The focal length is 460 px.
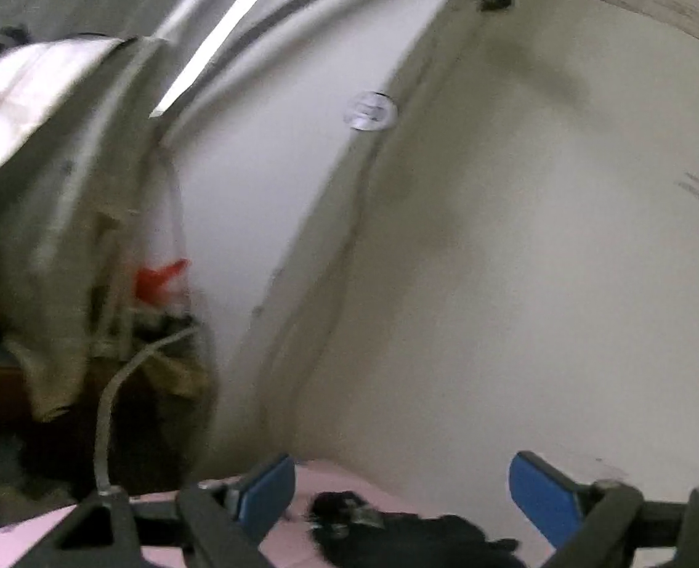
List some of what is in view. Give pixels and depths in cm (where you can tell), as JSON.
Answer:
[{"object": "cream wall", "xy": [581, 269], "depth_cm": 71.4}, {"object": "pink sheet", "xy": [2, 559]}]

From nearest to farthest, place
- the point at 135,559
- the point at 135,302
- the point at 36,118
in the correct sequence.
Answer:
the point at 135,559
the point at 36,118
the point at 135,302

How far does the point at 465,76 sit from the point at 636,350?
0.63 m

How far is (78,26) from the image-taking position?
1032 millimetres

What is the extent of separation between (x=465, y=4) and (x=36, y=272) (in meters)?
0.92

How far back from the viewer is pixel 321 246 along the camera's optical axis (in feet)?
2.71

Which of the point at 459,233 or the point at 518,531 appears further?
the point at 459,233

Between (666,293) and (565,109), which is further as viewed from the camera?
(565,109)

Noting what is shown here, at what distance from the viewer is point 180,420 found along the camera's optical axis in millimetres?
674

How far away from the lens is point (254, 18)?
90.1 cm

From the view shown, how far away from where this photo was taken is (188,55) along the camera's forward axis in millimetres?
978

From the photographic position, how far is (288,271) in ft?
2.54

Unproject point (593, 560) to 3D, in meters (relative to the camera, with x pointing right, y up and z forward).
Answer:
(0.040, -0.045, 0.058)

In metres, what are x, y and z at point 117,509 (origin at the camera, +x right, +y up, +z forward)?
(-0.049, -0.044, 0.079)

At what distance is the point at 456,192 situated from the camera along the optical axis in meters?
0.83

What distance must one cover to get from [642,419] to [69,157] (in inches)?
38.85

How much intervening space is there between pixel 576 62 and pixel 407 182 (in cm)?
44.7

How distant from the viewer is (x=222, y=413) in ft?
2.45
